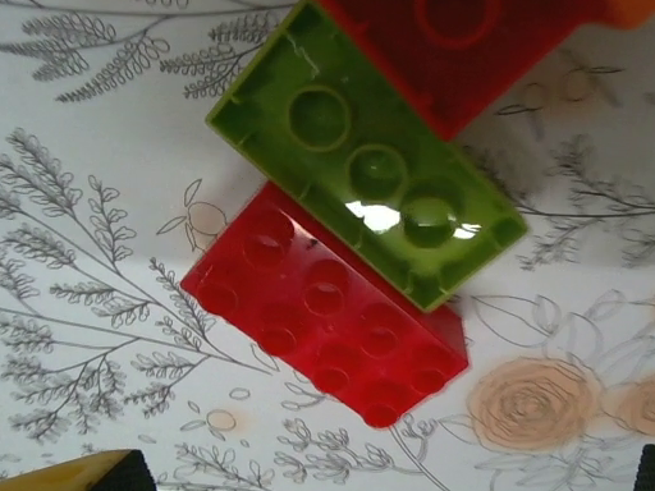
Q: The skewed red lego near x=453, y=37 — depth (centimeters)? Digits only.
A: 8.1
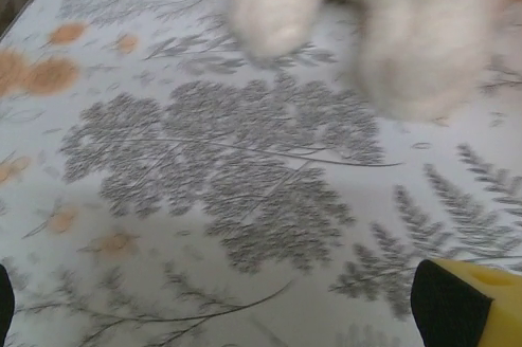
Q: The plush dog near x=430, y=14 — depth (centimeters)? Digits only.
A: 17.0
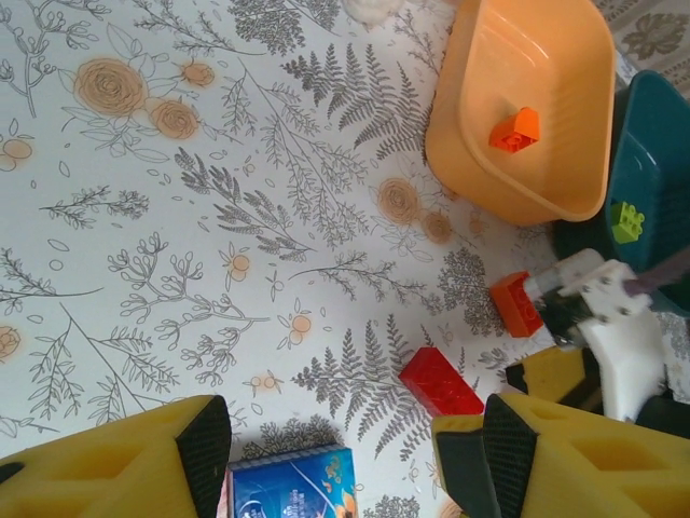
Q: The orange lego near x=513, y=134 — depth (centimeters)? Digits only.
A: 37.3
